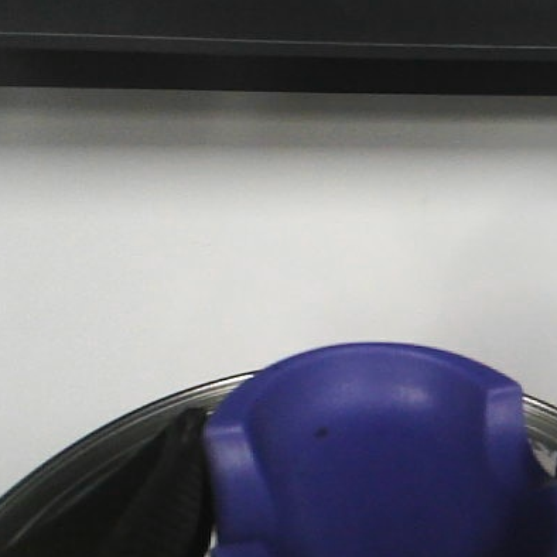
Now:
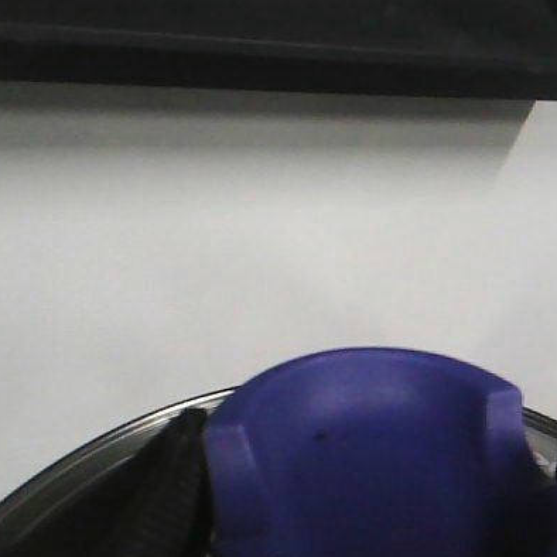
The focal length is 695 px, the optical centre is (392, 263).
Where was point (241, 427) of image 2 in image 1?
on the gripper
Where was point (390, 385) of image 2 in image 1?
moved
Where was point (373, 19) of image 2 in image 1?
out of view
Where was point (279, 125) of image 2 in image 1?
out of view
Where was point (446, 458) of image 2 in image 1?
moved
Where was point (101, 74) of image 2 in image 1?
out of view
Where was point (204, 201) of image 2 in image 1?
out of view
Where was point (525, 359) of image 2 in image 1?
out of view
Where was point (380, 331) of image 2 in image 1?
out of view
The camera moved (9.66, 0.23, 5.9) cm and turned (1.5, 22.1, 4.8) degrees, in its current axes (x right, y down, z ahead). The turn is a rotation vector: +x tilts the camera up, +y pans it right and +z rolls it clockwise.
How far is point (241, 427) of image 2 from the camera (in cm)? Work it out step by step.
Match in image 1: it moves with the camera, so can't triangulate
Depth: about 10.0 cm
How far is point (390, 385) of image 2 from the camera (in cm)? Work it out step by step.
Match in image 1: it moved, so can't triangulate
Depth: about 12.3 cm
